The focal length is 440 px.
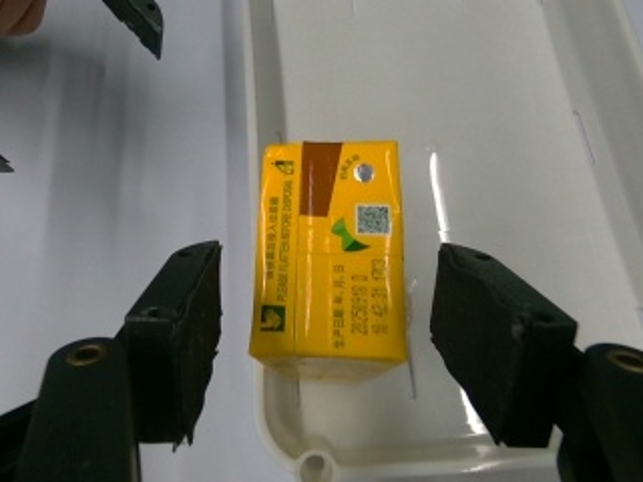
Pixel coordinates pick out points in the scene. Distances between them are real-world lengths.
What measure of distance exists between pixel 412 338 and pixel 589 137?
0.522 ft

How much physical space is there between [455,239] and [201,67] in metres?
0.19

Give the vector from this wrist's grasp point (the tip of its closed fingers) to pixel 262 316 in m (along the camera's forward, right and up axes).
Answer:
(0.001, -0.015, -0.013)

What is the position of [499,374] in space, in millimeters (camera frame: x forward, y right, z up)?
(78, 30, -23)

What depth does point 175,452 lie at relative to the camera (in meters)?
0.20

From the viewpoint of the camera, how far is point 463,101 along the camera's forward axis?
271 millimetres

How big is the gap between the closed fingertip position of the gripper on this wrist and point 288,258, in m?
0.01

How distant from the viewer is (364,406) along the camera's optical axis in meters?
0.21

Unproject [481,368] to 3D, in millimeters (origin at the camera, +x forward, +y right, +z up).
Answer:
(83, 29, -24)

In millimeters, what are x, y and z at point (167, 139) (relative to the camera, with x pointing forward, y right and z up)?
(257, -93, 61)

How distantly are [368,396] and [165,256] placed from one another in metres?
0.13

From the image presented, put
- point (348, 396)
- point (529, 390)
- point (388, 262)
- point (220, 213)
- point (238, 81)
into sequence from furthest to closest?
point (238, 81)
point (220, 213)
point (348, 396)
point (388, 262)
point (529, 390)

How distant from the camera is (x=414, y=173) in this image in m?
0.25

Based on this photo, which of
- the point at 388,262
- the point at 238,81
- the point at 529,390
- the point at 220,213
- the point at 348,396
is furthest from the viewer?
the point at 238,81

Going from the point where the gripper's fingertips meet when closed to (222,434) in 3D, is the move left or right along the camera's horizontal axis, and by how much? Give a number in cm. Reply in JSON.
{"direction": "left", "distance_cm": 4.7}

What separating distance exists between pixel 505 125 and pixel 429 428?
176 mm

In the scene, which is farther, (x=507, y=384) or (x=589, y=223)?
(x=589, y=223)

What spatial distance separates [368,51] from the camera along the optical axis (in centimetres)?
28.2

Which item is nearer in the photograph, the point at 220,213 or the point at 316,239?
the point at 316,239

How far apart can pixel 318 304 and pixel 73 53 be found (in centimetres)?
26.9

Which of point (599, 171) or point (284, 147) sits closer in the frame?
point (284, 147)

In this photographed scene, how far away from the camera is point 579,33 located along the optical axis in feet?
0.91

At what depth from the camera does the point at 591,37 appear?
0.27 metres

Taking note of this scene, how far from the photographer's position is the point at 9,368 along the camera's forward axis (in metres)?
0.21

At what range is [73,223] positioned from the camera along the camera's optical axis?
23.6 centimetres

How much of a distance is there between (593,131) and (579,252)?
0.08 m

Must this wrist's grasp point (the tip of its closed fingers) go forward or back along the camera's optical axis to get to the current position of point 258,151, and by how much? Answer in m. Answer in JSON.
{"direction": "forward", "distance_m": 0.098}
